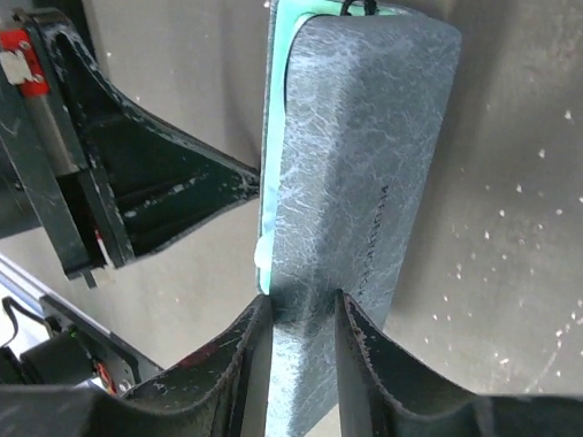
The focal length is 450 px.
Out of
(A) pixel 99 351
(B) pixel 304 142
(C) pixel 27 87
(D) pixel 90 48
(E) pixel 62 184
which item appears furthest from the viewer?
(A) pixel 99 351

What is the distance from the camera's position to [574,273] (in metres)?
0.16

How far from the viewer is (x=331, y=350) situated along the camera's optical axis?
6.15 inches

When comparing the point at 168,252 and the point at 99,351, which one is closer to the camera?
the point at 168,252

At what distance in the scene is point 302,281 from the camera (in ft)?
0.42

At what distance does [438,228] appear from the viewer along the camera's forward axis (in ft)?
0.63

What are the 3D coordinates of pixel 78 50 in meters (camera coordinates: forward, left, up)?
(0.162, 0.074, 0.058)

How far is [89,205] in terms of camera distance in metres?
0.18

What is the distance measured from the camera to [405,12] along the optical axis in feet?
0.54

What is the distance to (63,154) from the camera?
0.17 metres

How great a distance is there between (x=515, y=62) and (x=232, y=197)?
0.460 feet

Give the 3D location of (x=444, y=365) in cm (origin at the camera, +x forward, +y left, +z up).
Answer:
(21.6, -7.6, -7.3)

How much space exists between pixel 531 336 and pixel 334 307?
0.10 metres

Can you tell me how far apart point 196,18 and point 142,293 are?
253mm

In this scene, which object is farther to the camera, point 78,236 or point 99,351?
point 99,351

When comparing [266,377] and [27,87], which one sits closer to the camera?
[266,377]

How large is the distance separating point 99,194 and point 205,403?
0.14 meters

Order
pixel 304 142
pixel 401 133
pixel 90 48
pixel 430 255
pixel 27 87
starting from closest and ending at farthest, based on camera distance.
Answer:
1. pixel 304 142
2. pixel 401 133
3. pixel 27 87
4. pixel 430 255
5. pixel 90 48

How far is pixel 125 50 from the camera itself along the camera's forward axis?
0.29 m

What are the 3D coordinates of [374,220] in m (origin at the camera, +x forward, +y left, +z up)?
(0.140, -0.026, -0.001)

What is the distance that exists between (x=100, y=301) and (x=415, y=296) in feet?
1.24

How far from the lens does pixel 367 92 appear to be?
0.11 m

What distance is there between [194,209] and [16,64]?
95 millimetres
